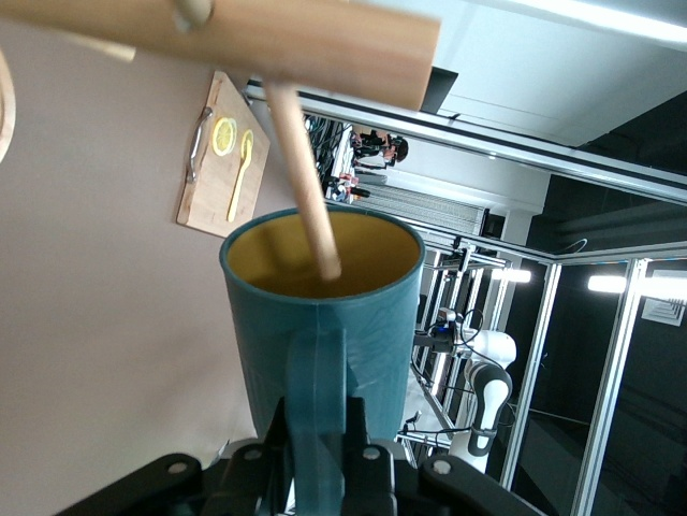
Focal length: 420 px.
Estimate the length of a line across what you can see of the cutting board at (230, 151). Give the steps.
Real span ≈ 23.9 cm
Endpoints: (210, 232), (244, 100)
Span in pixels = √((244 − 210)² + (232 − 100)²) = 136 px
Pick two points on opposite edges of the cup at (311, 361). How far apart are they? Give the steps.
Real span ≈ 6.6 cm
Endpoints: (244, 375), (411, 341)
Span in pixels = √((411 − 244)² + (375 − 341)²) = 170 px
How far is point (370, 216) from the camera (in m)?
0.190
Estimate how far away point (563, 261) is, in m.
1.735
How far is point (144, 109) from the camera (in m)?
0.475
